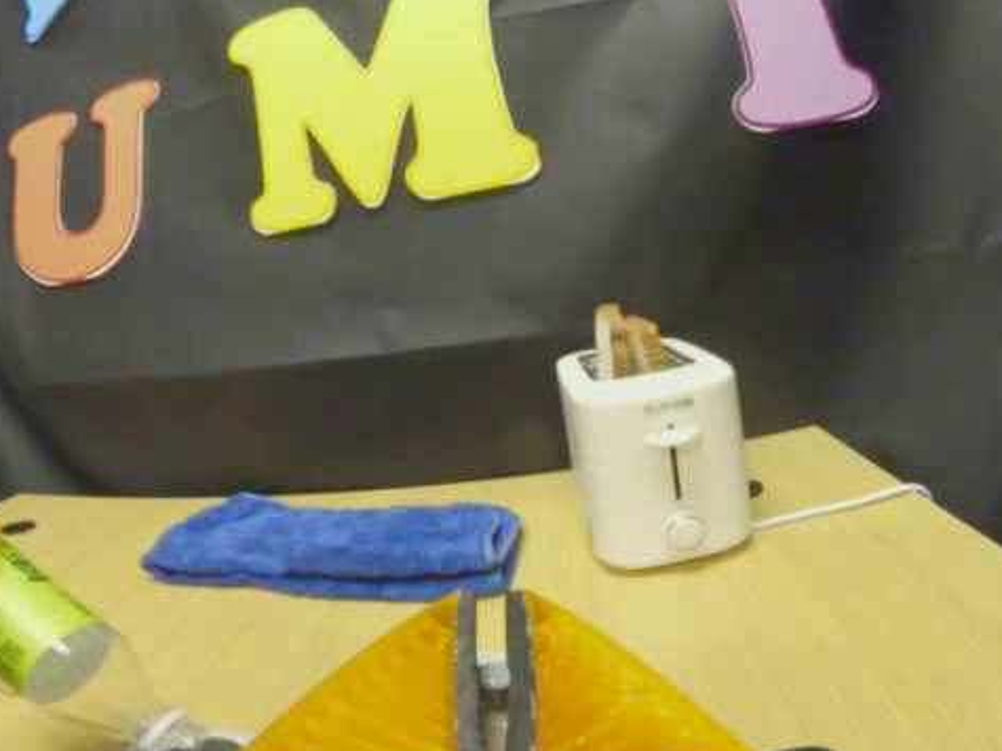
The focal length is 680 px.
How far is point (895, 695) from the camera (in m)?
0.241
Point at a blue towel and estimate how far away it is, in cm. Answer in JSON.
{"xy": [317, 551], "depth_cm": 50.4}
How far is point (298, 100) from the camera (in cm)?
75.8
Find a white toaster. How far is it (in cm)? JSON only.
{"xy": [654, 425], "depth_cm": 44.6}
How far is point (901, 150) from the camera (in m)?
0.588
